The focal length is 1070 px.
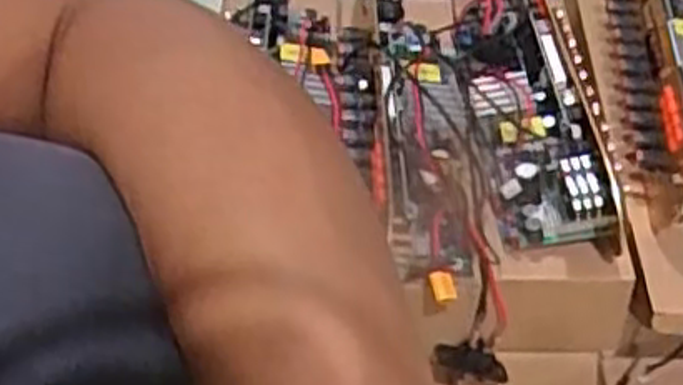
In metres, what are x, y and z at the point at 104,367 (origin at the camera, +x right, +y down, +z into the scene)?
(-0.047, 0.034, 0.214)

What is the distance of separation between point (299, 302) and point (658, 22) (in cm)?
65.1

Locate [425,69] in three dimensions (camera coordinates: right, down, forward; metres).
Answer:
(0.058, -0.086, 0.742)

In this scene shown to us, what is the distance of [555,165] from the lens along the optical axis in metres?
0.67

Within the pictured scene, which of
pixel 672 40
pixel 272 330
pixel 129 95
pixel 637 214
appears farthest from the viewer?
pixel 672 40

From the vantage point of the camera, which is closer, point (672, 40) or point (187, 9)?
point (187, 9)

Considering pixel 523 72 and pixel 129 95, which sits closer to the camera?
pixel 129 95

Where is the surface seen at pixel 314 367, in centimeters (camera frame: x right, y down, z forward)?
(-0.4, 2.8, 17.2)

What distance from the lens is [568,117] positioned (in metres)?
0.68

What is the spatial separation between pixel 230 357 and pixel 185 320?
0.02 metres

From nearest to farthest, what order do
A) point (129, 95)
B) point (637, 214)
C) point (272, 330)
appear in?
point (272, 330)
point (129, 95)
point (637, 214)

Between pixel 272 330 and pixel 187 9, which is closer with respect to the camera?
pixel 272 330

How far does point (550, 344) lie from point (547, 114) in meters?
0.15

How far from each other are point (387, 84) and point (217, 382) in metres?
0.55

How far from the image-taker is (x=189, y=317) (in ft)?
0.66

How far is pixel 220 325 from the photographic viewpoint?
19.2 cm

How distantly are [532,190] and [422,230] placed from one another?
2.97 inches

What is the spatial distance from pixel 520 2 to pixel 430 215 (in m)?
0.21

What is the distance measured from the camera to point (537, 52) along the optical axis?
73.3 cm

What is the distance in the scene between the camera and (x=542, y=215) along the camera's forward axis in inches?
26.23

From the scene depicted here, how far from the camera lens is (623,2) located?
31.94 inches

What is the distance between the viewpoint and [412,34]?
0.77m

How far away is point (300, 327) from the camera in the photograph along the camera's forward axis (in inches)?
7.08
